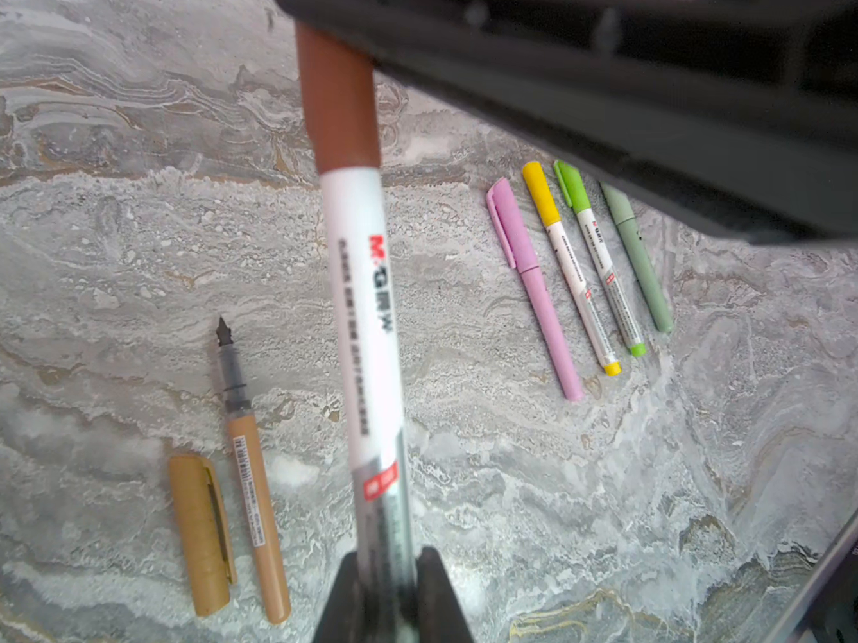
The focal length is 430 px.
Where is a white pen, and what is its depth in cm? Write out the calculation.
Location: (534, 176)
Edge pixels: (528, 162), (614, 375)
Size in the image = sqrt((614 - 528)**2 + (375 - 162)**2) = 230 px
Physical size ~ 14.3 cm
Distance = focal length * physical size / size in the image = 430 * 14.3 / 230 = 26.7 cm
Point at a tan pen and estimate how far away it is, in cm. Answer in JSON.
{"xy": [243, 430], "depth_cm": 18.6}
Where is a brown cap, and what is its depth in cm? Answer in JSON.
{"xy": [192, 475], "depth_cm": 17.5}
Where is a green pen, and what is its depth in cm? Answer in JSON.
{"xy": [581, 199], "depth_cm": 30.3}
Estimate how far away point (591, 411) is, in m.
0.275
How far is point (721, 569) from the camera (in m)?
0.287
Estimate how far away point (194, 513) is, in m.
0.172
